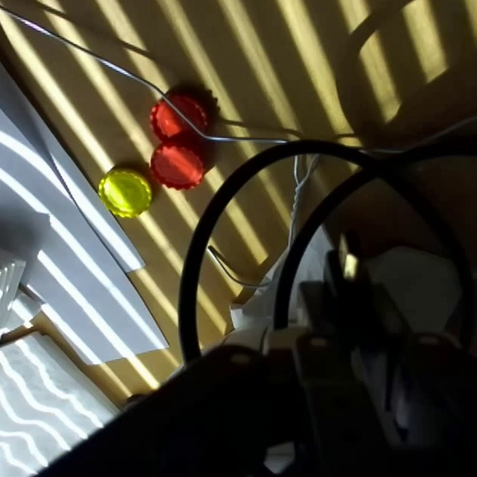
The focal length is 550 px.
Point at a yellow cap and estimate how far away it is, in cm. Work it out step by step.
Position in the image: (125, 192)
Endpoints: (107, 173), (143, 210)
Size in pixels = √((143 − 107)² + (210 − 173)²) = 52 px
Physical size ≈ 3.1 cm
Distance = focal length × physical size / size in pixels = 550 × 3.1 / 52 = 32.8 cm
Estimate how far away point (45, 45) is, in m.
0.287
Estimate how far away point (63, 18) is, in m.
0.278
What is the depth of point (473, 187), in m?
0.323
